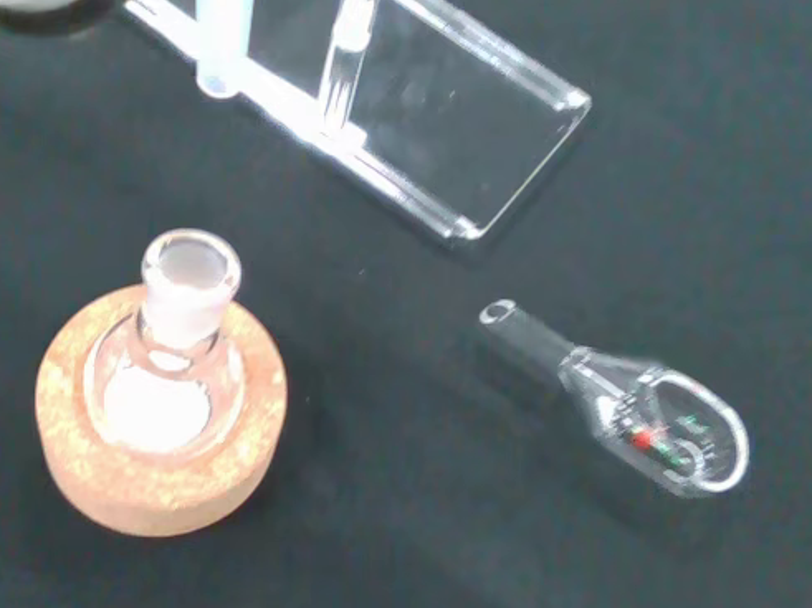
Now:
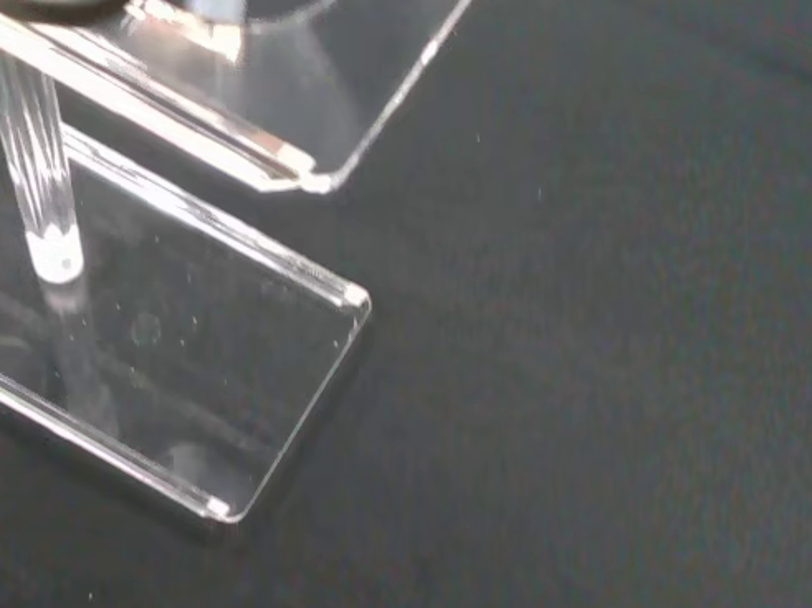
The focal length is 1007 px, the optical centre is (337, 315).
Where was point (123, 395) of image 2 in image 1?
[392, 138]
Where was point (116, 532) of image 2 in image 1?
[384, 229]
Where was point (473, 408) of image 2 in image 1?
[667, 196]
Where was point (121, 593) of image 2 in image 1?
[387, 270]
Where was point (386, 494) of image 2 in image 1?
[593, 242]
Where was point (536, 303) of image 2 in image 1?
[723, 131]
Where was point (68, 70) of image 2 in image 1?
out of view
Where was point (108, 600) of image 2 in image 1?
[377, 272]
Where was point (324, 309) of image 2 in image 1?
[551, 106]
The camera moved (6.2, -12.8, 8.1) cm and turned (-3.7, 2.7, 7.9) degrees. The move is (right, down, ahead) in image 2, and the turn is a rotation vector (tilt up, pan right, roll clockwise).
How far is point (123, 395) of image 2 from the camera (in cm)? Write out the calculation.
Same point in image 1: (392, 138)
Lens distortion: small
With the camera's turn undone = (392, 138) rotated by (3.7, -2.7, -7.9) degrees = (315, 68)
Parallax in y = 68 − 395 = -327 px
Pixels from centre = 68 − 315 = -247 px
Depth = (focal length × move down − pixels from centre × move ahead) / parallax = (1007 × (-12.8) − (-247) × 8.1) / (-327) = (-12889.6 − (-2000.7)) / (-327) = -10888.9 / (-327) = 33.3 cm
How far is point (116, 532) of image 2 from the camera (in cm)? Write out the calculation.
Same point in image 1: (384, 229)
Lens distortion: small
With the camera's turn undone = (384, 229) rotated by (3.7, -2.7, -7.9) degrees = (320, 161)
Parallax in y = 161 − 532 = -371 px
Pixels from centre = 161 − 315 = -154 px
Depth = (focal length × move down − pixels from centre × move ahead) / parallax = (1007 × (-12.8) − (-154) × 8.1) / (-371) = (-12889.6 − (-1247.4)) / (-371) = -11642.2 / (-371) = 31.4 cm
